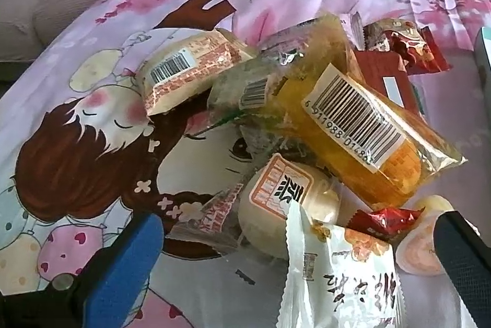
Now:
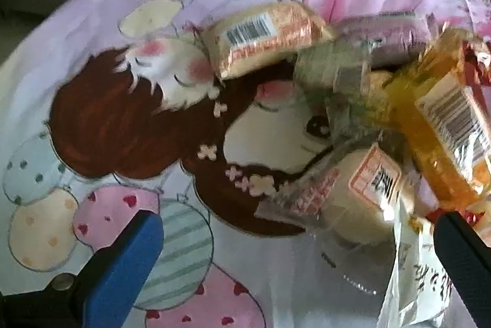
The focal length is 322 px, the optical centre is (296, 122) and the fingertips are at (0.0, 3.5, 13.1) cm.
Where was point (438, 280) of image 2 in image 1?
[369, 289]
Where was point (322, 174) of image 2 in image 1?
[228, 191]
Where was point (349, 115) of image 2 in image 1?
[265, 130]
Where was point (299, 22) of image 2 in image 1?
[216, 49]
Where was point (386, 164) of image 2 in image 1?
[292, 172]
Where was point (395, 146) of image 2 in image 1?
[304, 153]
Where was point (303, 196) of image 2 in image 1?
[206, 215]
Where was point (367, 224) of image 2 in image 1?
[274, 236]
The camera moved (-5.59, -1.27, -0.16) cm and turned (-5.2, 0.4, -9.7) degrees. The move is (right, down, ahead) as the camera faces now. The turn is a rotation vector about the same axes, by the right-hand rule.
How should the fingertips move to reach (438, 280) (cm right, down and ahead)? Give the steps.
Same point in image 1: (369, 289)
Lens distortion: too large to triangulate
Estimated depth ~ 14.6 cm
Right of the camera ~ 7.7 cm
Down from the camera ~ 8.5 cm
Offset = (right, down, depth) - fingertips = (7.7, 8.5, 14.6) - (0.0, 3.5, 13.1) = (7.7, 5.0, 1.5) cm
Would closing now pinch that exact spot? no
